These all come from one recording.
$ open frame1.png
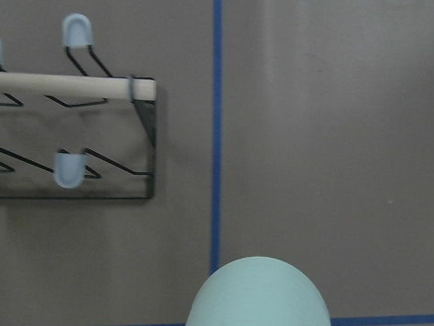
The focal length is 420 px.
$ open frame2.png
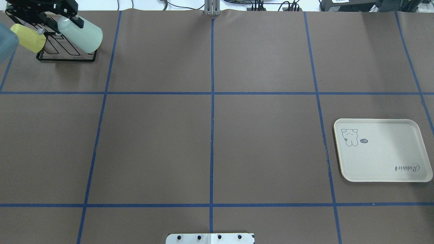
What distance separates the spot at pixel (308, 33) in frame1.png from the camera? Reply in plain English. The camera is 0.507 metres from the spot at pixel (308, 33) in frame1.png.
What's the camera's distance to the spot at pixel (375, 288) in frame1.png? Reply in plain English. Depth: 0.476 metres.
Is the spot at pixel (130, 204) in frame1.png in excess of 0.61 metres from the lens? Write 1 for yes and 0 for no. 0
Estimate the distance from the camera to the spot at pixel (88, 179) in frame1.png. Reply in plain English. The spot at pixel (88, 179) in frame1.png sits about 0.451 metres away.
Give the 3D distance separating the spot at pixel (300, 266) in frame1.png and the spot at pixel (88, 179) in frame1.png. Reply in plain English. Looks like 0.252 metres.
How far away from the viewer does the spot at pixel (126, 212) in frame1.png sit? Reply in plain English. The camera is 0.453 metres from the spot at pixel (126, 212) in frame1.png.
